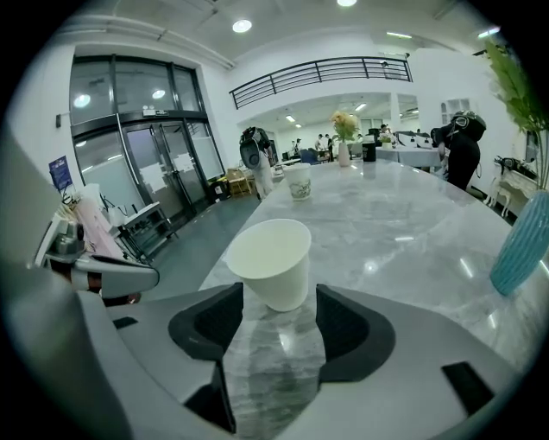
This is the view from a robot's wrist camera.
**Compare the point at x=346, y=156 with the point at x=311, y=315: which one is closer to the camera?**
The point at x=311, y=315 is the nearer one.

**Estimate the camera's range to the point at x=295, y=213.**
296 mm or so.

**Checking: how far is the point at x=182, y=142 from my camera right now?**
Roughly 2612 mm.

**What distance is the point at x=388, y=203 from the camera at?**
It's 229 mm away.

